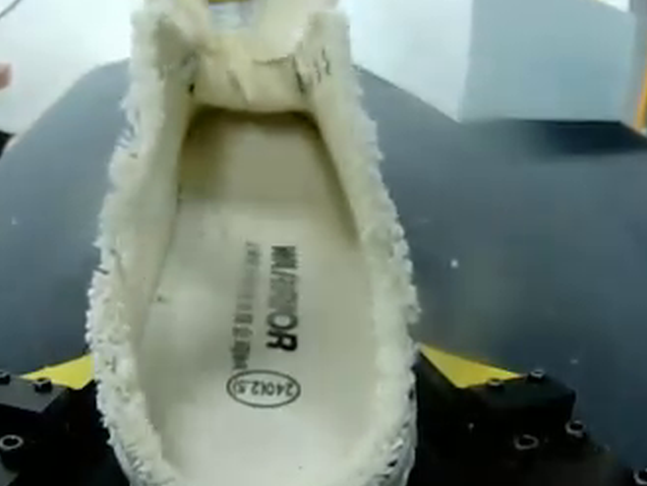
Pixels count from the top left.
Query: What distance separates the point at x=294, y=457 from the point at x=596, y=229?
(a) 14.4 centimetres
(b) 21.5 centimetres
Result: b
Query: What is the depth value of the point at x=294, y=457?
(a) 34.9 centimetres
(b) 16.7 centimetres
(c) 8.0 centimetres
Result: c
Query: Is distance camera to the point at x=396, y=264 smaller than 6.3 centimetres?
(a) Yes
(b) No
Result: b
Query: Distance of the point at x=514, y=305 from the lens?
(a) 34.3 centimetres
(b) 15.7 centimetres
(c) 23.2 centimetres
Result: b
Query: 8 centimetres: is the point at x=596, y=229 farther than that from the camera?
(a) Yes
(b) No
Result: a
